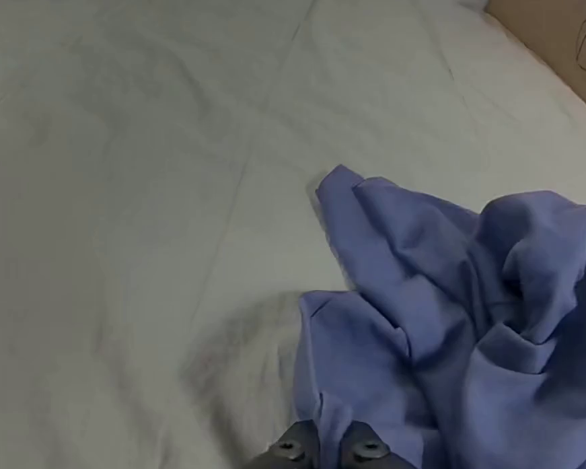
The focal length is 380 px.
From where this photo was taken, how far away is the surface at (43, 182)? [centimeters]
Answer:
24.4
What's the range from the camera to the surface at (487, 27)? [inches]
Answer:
28.8
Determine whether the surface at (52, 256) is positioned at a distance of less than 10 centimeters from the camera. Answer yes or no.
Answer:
no
